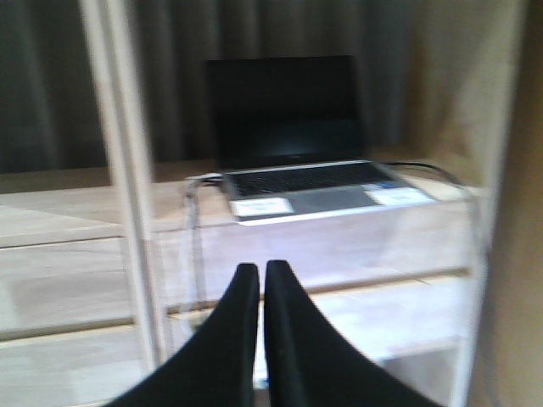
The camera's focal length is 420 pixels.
Prompt: distance from the shelf at (356, 255) to the spot at pixel (137, 334)?
A) 1.472 meters
B) 0.373 meters
C) 0.187 meters
D) 0.741 meters
Response: B

Prompt: What depth does the camera see the shelf at (356, 255) at?
A) 0.405 meters
B) 0.703 meters
Response: B

Prompt: Can you see whether the spot at pixel (159, 382) or the spot at pixel (70, 335) is farther from the camera?
A) the spot at pixel (70, 335)
B) the spot at pixel (159, 382)
Response: A

Prompt: camera to the spot at pixel (490, 260) distance pls
A) 0.540 meters
B) 0.903 meters
C) 2.522 meters
D) 1.509 meters
Response: B

Prompt: Distance of the spot at pixel (321, 60) from the lens?
A) 1.660 meters
B) 0.217 meters
C) 0.428 meters
D) 0.843 meters
Response: D

